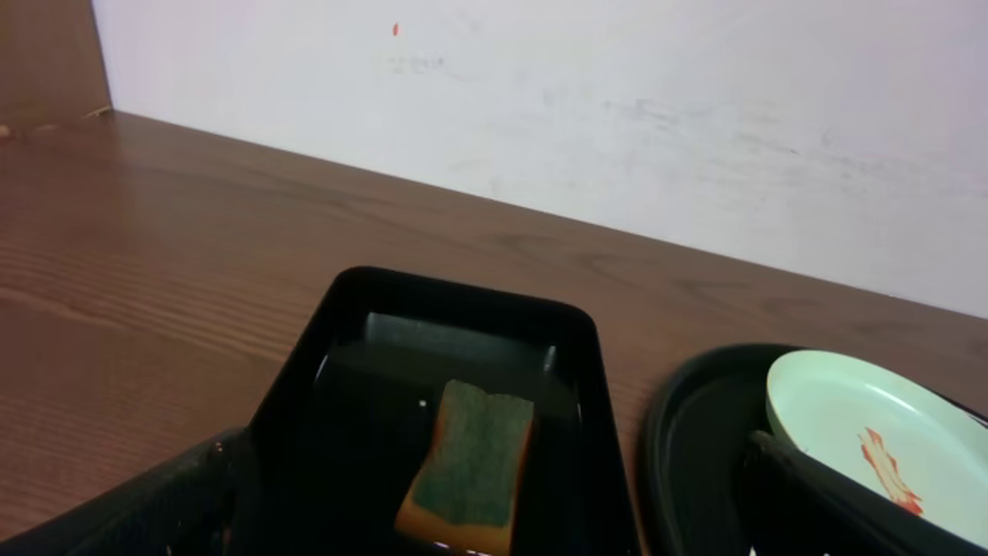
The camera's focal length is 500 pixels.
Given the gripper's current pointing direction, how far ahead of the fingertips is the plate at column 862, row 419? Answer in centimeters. 22.4cm
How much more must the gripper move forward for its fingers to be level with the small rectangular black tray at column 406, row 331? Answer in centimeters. 24.1cm
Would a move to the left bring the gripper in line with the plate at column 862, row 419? no
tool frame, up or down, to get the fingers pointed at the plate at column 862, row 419 down
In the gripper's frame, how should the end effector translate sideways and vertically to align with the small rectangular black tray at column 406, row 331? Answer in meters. left: 0.066m; down: 0.123m
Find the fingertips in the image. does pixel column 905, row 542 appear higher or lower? lower
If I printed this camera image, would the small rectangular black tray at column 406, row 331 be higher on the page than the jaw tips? yes
